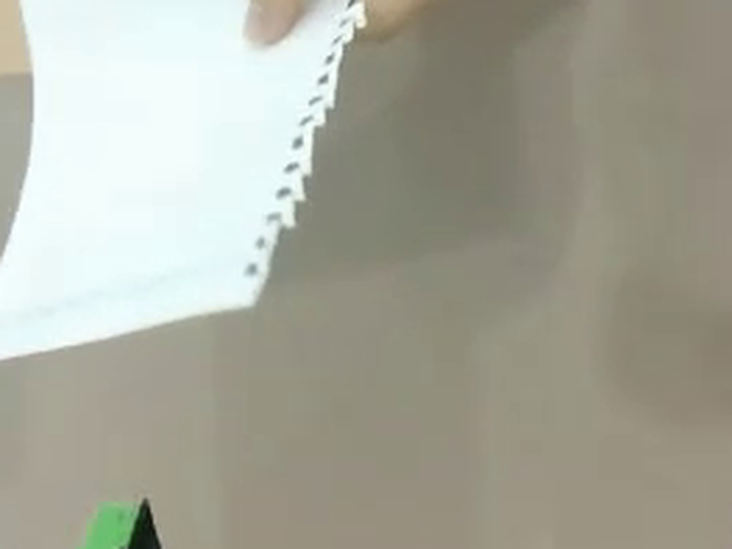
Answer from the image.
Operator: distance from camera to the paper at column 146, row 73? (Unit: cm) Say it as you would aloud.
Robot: thirty-three centimetres
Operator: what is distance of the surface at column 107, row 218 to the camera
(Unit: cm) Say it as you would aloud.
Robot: thirty-two centimetres
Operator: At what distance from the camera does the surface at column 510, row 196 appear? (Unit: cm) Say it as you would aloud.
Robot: forty-one centimetres
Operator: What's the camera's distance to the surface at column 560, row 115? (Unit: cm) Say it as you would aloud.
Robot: forty centimetres
